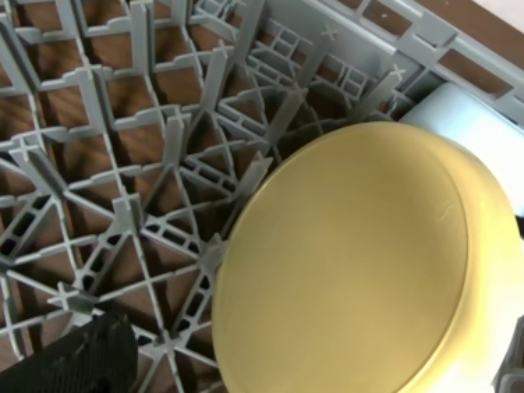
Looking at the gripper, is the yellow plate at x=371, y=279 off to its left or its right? Pretty sure it's right.
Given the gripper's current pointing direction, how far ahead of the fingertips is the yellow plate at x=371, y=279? That'd be 3.9 in.
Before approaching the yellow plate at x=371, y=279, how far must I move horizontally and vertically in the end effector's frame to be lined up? The gripper should go 0.8 in right and 2.6 in down.
